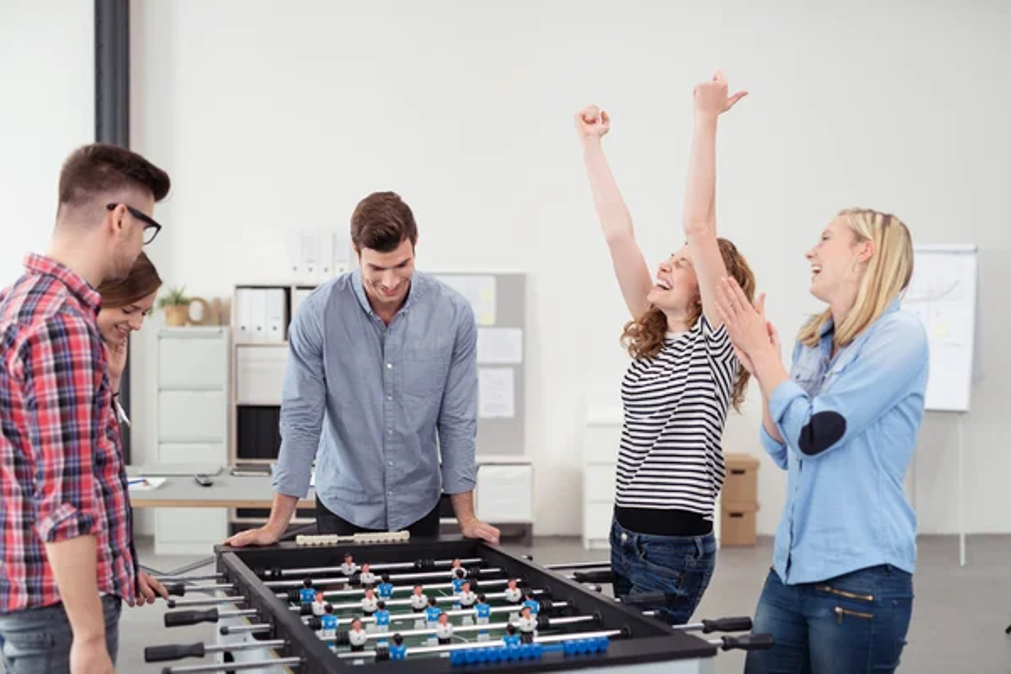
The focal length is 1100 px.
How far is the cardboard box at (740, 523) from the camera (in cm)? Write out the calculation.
Edge pixels: (724, 503), (724, 547)
Actual size ≈ 27.1 cm
Size in pixels = 547 − 503 = 44 px
Distance = focal length × actual size / size in pixels = 1100 × 27.1 / 44 = 677.5 cm
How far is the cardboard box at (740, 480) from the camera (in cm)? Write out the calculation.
Edge pixels: (740, 453), (740, 504)
Actual size ≈ 32.0 cm
Size in pixels = 504 − 453 = 51 px
Distance = focal length × actual size / size in pixels = 1100 × 32.0 / 51 = 690.2 cm
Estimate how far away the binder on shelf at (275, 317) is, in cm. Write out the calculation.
Edge pixels: (277, 287), (277, 341)
Actual size ≈ 33.3 cm
Size in pixels = 341 − 287 = 54 px
Distance = focal length × actual size / size in pixels = 1100 × 33.3 / 54 = 678.3 cm
